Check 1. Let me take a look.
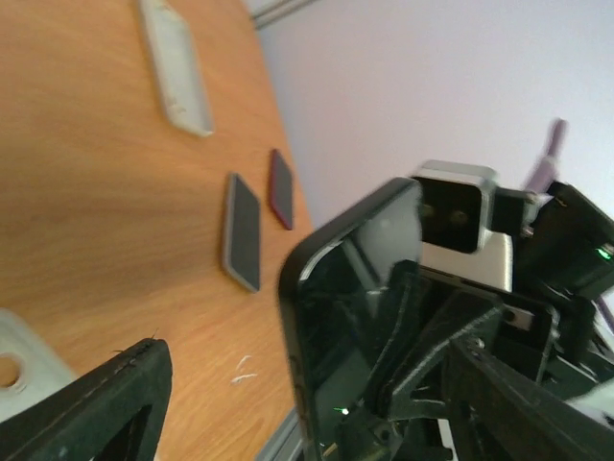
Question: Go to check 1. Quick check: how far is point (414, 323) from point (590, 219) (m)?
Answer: 0.153 m.

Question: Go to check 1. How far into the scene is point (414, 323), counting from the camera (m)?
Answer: 0.158 m.

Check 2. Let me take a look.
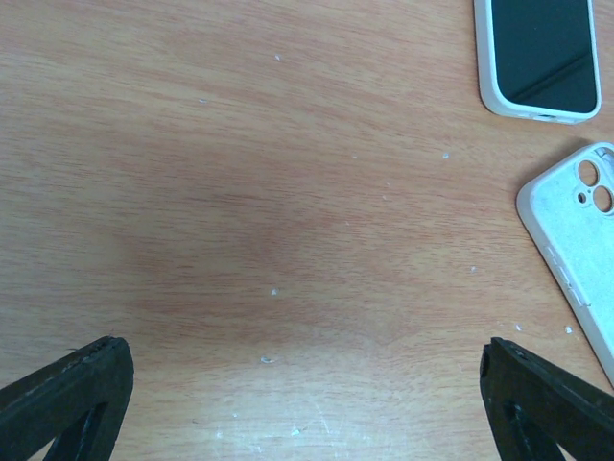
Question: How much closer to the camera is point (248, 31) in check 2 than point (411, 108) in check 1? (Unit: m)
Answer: 0.536 m.

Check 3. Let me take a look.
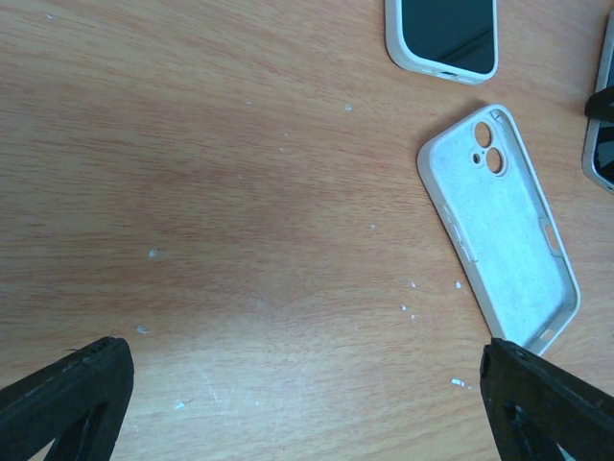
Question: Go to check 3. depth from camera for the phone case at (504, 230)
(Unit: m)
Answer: 0.231 m.

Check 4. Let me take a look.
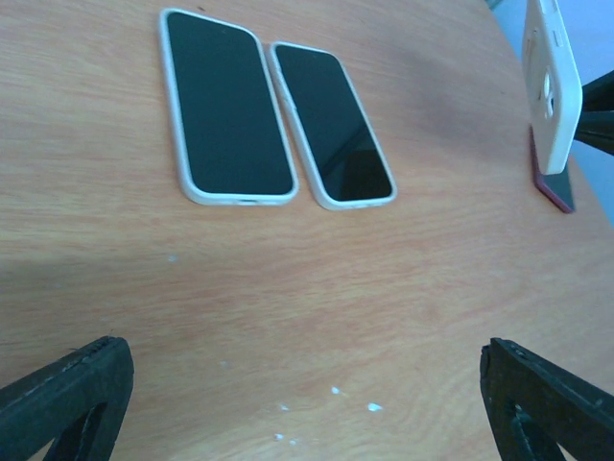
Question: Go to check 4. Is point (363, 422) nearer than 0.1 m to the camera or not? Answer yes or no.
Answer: No.

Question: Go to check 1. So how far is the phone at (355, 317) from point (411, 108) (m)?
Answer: 0.676 m.

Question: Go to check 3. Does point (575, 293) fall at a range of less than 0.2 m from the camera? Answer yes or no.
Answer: No.

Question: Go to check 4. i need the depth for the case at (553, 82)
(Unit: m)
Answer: 0.229 m.

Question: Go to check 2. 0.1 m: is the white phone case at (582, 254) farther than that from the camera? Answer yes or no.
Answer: Yes.

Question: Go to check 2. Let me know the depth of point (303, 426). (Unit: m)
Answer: 0.162 m.

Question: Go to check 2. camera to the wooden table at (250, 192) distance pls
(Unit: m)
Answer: 0.169 m.

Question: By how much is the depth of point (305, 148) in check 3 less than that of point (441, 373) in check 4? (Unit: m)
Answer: 0.088 m.

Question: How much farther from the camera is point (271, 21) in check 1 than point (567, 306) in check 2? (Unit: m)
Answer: 0.595 m.

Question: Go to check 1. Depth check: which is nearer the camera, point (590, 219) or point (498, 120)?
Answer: Point (590, 219).

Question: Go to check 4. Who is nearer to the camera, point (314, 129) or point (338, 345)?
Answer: Point (338, 345).

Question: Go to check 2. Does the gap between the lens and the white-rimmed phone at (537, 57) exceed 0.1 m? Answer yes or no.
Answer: Yes.

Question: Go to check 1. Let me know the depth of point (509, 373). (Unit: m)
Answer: 0.075 m.

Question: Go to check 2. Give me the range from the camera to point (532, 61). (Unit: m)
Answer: 0.207 m.

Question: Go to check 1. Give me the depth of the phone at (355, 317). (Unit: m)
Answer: 0.117 m.

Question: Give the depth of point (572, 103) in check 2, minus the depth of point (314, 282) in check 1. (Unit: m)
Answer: 0.114 m.

